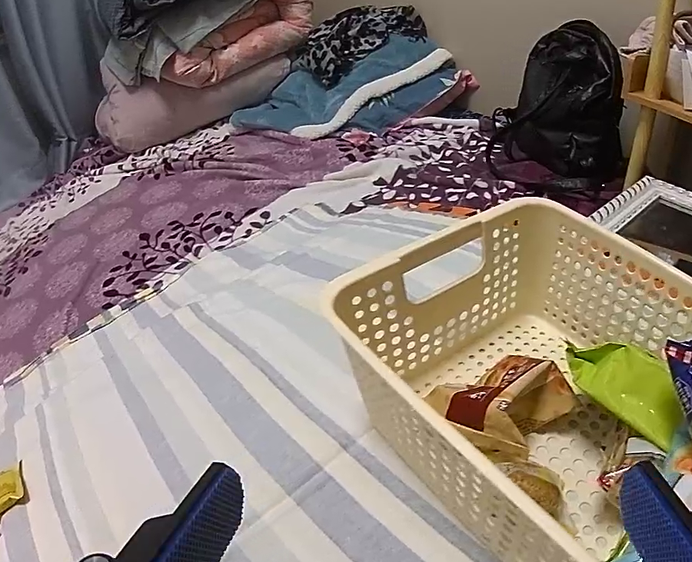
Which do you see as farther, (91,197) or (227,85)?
(227,85)

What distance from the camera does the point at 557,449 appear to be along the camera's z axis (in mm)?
272

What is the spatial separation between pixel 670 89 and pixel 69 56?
61.20 inches

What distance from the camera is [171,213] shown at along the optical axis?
0.88 meters

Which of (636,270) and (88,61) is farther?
(88,61)

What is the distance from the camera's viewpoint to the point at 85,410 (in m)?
0.39

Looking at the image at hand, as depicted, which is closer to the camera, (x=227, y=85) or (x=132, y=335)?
(x=132, y=335)

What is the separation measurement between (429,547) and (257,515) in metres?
0.11

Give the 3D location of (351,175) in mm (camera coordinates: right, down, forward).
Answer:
(7, -201, 891)

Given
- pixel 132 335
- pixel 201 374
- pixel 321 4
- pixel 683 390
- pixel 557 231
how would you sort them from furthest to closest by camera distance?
pixel 321 4 → pixel 132 335 → pixel 201 374 → pixel 557 231 → pixel 683 390

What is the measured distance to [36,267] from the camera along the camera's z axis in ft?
2.66

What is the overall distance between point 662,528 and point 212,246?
74.9 centimetres

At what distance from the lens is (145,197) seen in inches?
38.29

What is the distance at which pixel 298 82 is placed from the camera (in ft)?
4.07

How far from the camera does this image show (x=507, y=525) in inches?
7.18

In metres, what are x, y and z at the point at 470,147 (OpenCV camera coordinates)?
(0.261, -0.295, 0.974)

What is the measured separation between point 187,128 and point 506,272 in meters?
1.14

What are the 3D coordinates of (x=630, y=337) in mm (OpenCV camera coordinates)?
(200, 36, 289)

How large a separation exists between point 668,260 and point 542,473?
368mm

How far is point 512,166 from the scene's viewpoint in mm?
871

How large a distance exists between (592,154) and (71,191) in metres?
1.23

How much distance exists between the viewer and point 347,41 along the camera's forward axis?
1145 mm

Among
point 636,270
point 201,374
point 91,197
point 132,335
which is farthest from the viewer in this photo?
point 91,197
